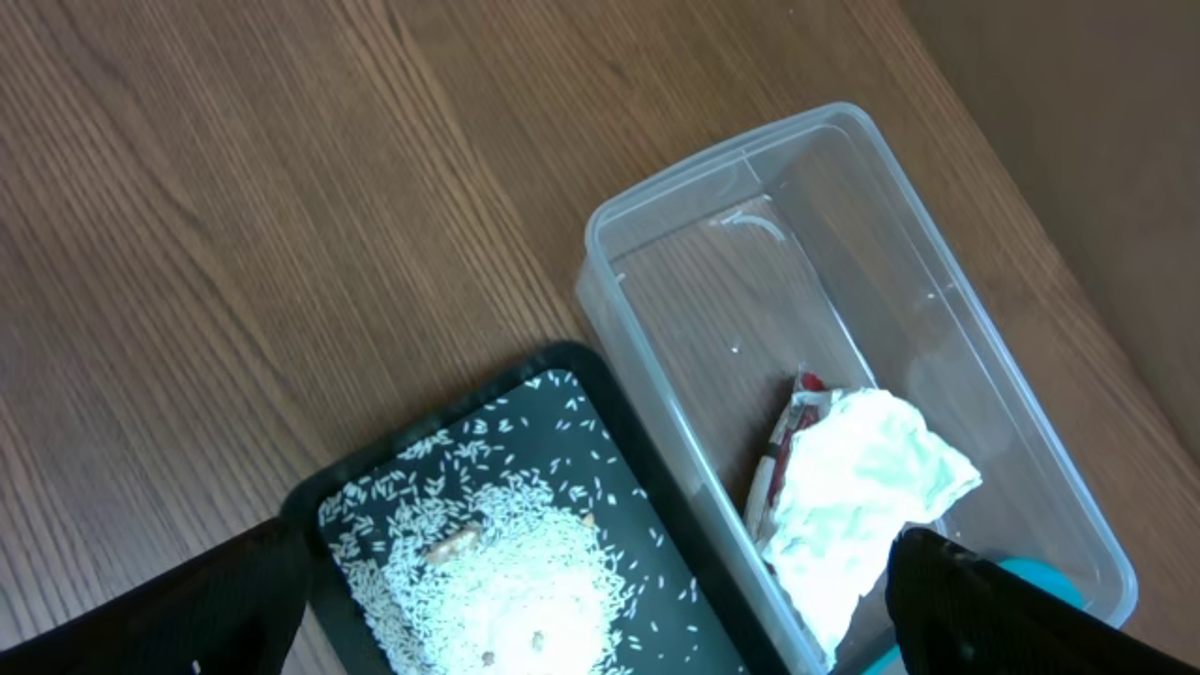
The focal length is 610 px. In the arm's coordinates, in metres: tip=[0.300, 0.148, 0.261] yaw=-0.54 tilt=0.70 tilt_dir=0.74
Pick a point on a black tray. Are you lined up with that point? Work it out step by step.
Black tray: at (569, 357)
Going straight down, the gripper lands at: (489, 491)
Offset right in the picture ≈ 0.044 m
Offset up in the picture ≈ 0.080 m
Picture right, in the arm's axes = (cos(yaw), sin(yaw)) = (cos(-0.54), sin(-0.54)) = (0.858, -0.514)
Picture up, in the arm's axes = (-sin(yaw), cos(yaw)) = (0.514, 0.858)
Move = offset right * picture right + offset up * picture up = 0.044 * (0.858, -0.514) + 0.080 * (0.514, 0.858) = (0.079, 0.046) m
Target = tip + move = (0.300, 0.148) + (0.079, 0.046) = (0.379, 0.194) m
Length of the move = sqrt(0.079^2 + 0.046^2) = 0.091 m
Lined up (within 0.02 m)? 0.091 >= 0.02, so no
